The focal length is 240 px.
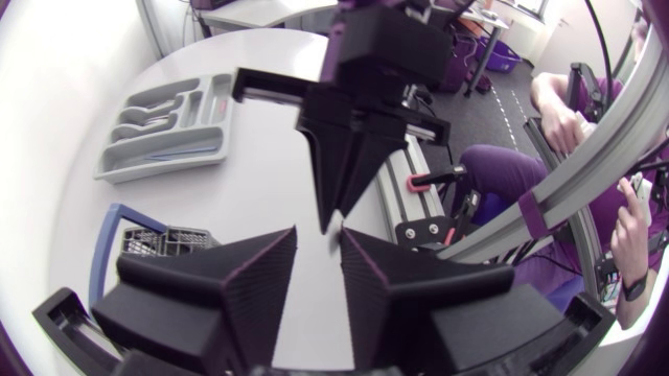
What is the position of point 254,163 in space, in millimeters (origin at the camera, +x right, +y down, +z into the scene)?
(-133, -13, 434)

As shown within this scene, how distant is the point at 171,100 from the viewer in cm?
54.3

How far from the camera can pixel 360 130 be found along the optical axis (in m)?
0.159

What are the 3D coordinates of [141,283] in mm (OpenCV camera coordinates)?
(-43, 26, 38)

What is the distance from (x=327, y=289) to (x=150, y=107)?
0.654 m

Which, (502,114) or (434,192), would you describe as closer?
(434,192)

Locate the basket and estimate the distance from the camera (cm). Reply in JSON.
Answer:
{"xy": [157, 242], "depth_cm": 22.5}

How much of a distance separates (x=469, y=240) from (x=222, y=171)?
413 mm

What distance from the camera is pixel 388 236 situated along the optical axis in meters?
0.357

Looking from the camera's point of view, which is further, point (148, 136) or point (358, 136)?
point (148, 136)

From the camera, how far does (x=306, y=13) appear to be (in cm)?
89.6

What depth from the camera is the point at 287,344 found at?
0.270m

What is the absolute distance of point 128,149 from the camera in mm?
412

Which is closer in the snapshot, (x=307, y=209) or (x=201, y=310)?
(x=201, y=310)

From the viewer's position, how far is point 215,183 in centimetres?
41.0

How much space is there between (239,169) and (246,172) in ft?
0.050

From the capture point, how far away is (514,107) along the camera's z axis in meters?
1.723
